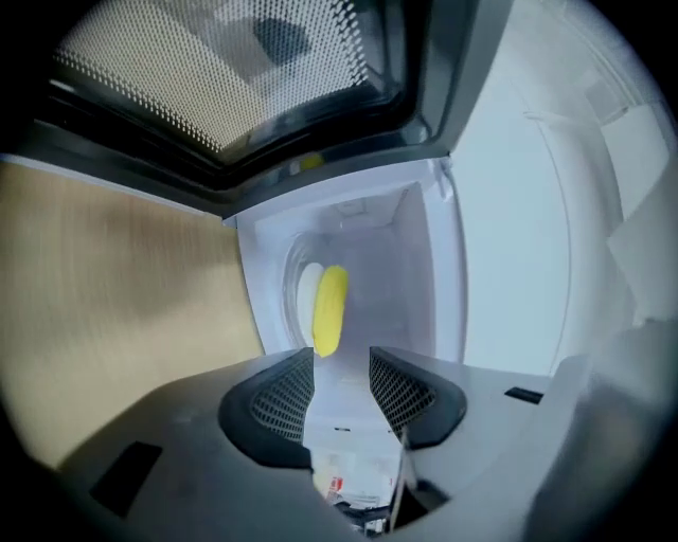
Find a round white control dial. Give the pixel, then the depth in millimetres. no round white control dial visible
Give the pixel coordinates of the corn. (x=329, y=306)
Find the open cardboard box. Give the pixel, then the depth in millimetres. no open cardboard box visible
